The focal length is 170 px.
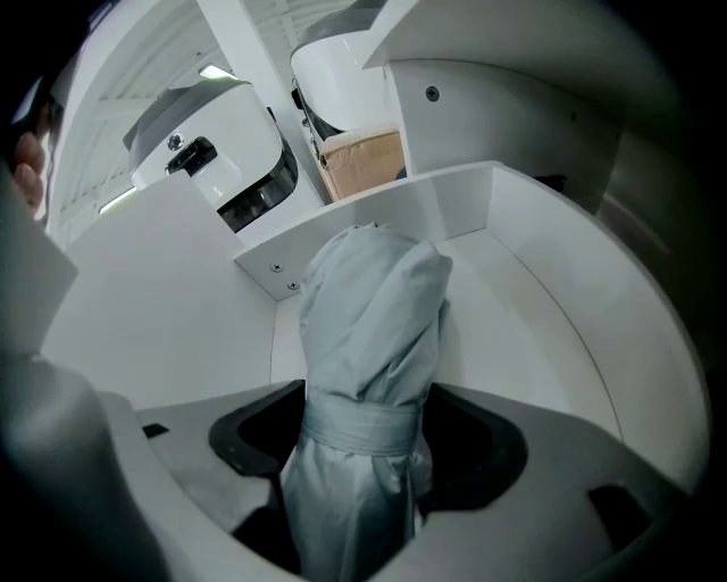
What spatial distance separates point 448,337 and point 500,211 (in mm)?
151

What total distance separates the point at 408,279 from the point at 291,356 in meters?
0.139

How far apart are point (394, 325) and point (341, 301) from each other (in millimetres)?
34

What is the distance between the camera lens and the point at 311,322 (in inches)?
4.13

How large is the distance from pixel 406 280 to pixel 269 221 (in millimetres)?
559

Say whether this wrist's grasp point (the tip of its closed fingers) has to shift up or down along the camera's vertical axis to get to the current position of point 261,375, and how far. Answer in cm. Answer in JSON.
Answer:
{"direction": "down", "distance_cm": 2.6}

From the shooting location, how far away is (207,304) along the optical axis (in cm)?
11.1

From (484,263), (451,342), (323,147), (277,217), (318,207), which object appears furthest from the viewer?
(318,207)

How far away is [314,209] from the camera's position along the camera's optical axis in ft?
1.901

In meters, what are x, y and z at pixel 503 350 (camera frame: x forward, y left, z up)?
(0.109, -0.109, -0.043)

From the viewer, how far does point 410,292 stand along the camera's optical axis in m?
0.092

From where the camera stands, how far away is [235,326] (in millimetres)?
135

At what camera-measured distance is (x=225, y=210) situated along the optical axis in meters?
0.403

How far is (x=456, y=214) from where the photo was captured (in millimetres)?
166

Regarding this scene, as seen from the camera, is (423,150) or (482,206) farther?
(482,206)

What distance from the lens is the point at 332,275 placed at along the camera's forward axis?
104 millimetres

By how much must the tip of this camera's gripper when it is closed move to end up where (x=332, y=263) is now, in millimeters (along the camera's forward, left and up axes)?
(1, 14, 74)

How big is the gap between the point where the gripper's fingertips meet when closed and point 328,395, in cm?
2.2

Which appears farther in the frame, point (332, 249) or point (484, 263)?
point (484, 263)

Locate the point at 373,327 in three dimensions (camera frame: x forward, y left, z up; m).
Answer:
(0.088, -0.005, -0.017)

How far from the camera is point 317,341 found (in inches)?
3.92

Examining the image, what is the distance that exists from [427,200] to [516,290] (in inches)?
4.80

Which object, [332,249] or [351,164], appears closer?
[332,249]

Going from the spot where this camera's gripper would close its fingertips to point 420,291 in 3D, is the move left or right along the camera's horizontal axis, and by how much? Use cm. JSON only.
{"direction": "right", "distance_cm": 3.9}

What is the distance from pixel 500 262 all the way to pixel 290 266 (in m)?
0.225

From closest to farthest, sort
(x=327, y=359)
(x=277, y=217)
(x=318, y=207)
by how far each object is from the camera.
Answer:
(x=327, y=359), (x=277, y=217), (x=318, y=207)

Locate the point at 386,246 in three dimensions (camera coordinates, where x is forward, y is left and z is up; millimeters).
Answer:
(104, -14, 31)
